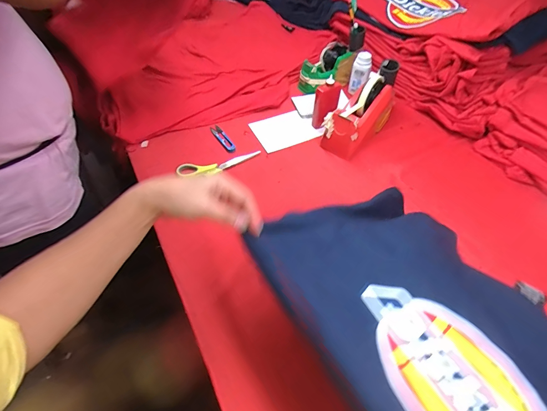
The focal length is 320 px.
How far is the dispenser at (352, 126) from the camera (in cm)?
69.1
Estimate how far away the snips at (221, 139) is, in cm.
72.3
